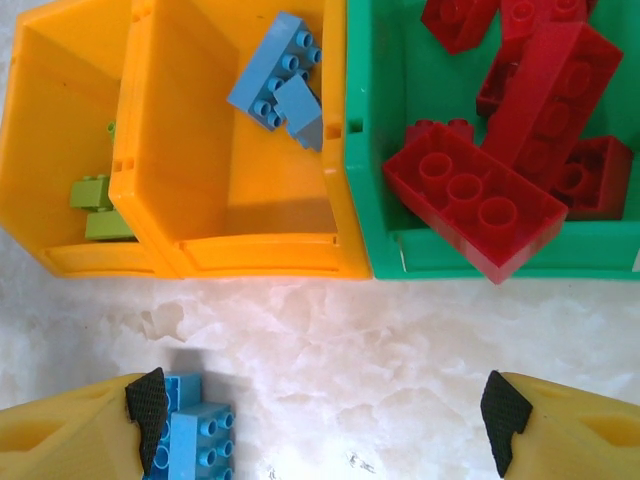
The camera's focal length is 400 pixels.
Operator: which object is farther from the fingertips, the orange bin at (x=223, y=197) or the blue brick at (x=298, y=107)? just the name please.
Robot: the orange bin
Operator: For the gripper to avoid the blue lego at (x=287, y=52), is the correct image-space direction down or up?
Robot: down
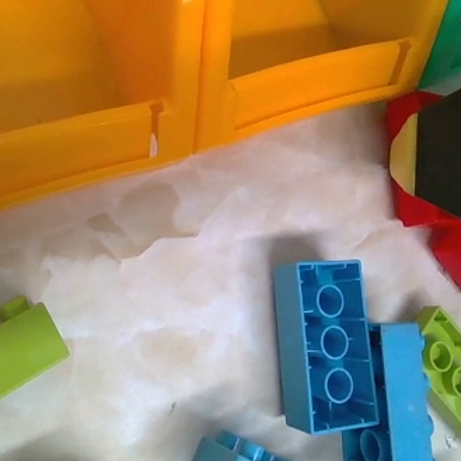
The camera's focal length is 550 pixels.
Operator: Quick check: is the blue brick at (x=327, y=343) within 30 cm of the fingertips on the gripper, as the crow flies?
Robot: yes
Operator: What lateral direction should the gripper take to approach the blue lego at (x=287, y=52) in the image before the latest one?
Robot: left
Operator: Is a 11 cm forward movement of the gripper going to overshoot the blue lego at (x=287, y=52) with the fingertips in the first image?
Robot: no
